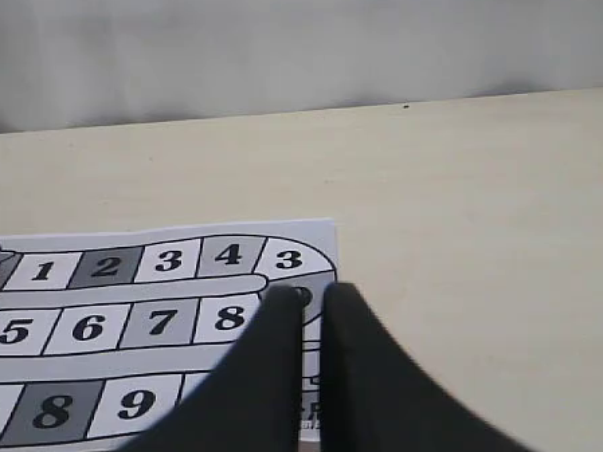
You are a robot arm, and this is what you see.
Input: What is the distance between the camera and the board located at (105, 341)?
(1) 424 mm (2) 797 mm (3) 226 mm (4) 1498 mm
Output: (1) 424 mm
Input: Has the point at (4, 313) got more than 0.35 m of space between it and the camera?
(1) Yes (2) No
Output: (1) Yes
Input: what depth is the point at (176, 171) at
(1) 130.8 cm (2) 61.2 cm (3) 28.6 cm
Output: (2) 61.2 cm
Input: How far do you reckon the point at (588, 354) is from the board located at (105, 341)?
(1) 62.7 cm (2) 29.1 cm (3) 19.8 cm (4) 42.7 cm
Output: (2) 29.1 cm
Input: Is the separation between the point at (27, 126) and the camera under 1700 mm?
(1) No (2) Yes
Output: (2) Yes
